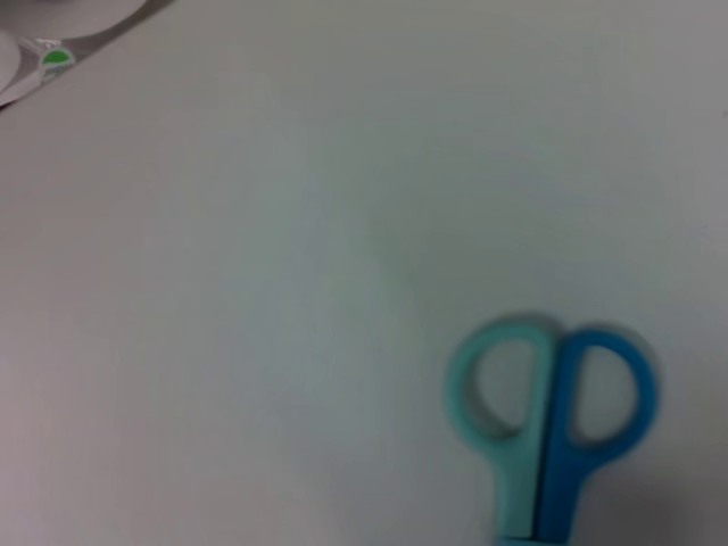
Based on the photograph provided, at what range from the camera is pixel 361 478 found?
187mm

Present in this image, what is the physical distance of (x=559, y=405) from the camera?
18.3 cm

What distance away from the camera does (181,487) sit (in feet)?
0.620

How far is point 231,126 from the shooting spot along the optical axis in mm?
185

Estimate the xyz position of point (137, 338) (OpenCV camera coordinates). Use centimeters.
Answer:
(-5.9, 1.7, 18.8)

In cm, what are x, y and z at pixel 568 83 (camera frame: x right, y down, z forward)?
(5.5, -5.0, 18.0)

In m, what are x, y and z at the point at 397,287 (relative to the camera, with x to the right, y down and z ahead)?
(0.011, 0.003, 0.184)

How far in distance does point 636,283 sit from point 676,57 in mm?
59

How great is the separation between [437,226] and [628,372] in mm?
62

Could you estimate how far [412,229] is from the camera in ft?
0.601

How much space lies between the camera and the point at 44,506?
19.1 centimetres

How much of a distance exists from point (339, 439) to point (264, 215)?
0.208 ft

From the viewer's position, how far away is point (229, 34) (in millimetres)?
184

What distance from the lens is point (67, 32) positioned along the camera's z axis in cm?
55.6

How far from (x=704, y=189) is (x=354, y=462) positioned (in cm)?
11.5

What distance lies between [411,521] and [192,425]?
0.064m

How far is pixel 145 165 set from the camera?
7.32 inches
